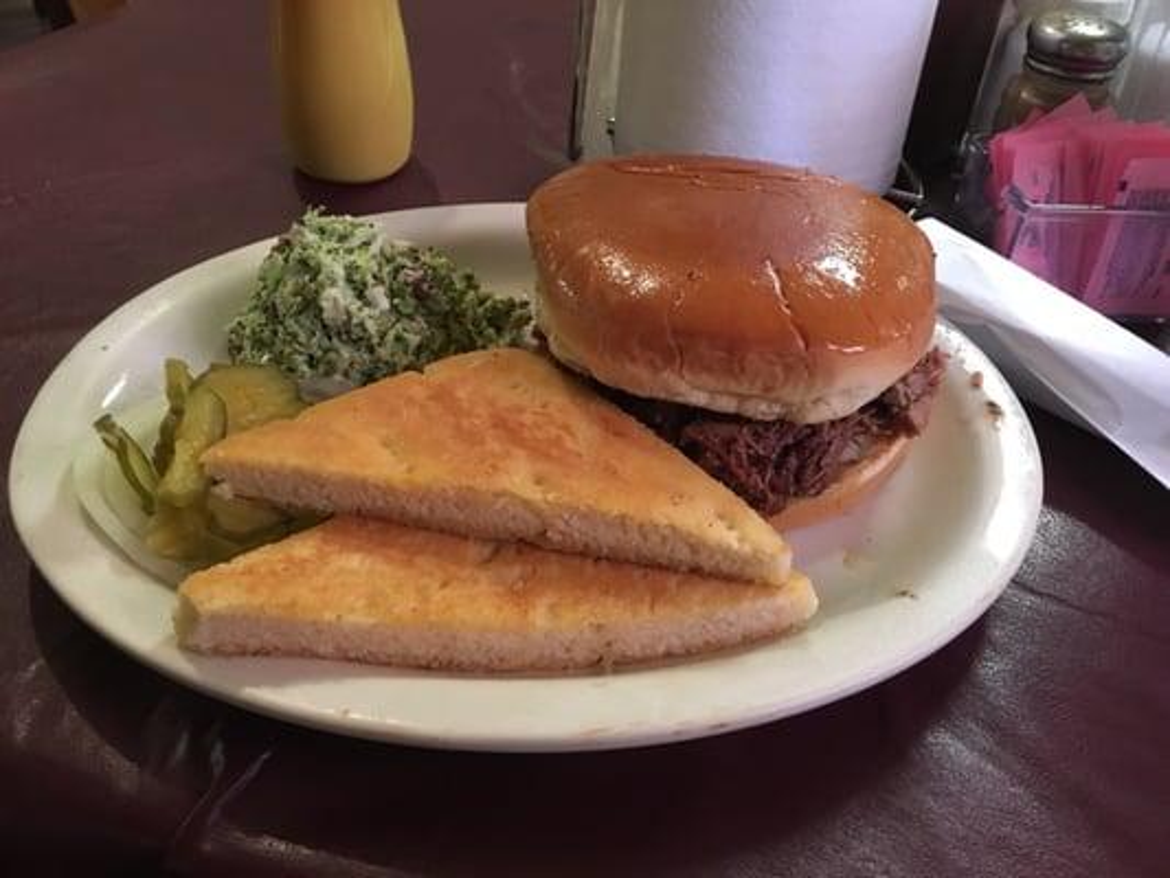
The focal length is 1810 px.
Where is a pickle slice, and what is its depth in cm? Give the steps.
Position in the image: (192, 446)
Endpoints: (174, 505), (211, 389)
Apparent size = sqrt((211 - 174)^2 + (505 - 389)^2) = 122 px
Physical size ≈ 3.3 cm
Distance from the camera = focal length * physical size / apparent size = 1810 * 3.3 / 122 = 49.0 cm
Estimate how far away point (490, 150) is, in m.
0.716
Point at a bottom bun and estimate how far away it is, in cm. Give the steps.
Position in the image: (844, 488)
Endpoints: (778, 530), (909, 444)
Apparent size = sqrt((909 - 778)^2 + (530 - 444)^2) = 157 px
Physical size ≈ 4.6 cm
Distance from the camera = focal length * physical size / apparent size = 1810 * 4.6 / 157 = 53.0 cm
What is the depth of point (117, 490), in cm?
49.2
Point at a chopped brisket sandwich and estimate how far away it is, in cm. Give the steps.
Position in the image: (743, 319)
Endpoints: (536, 192), (923, 424)
Apparent size = sqrt((923 - 536)^2 + (424 - 192)^2) = 451 px
Physical size ≈ 12.8 cm
Distance from the camera = focal length * physical size / apparent size = 1810 * 12.8 / 451 = 51.4 cm
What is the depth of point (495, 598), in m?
0.460
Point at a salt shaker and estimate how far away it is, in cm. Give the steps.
Position in the image: (1063, 64)
Endpoints: (993, 126), (1116, 23)
Apparent size = sqrt((1116 - 993)^2 + (126 - 23)^2) = 160 px
Physical size ≈ 5.6 cm
Distance from the camera = focal length * physical size / apparent size = 1810 * 5.6 / 160 = 63.4 cm
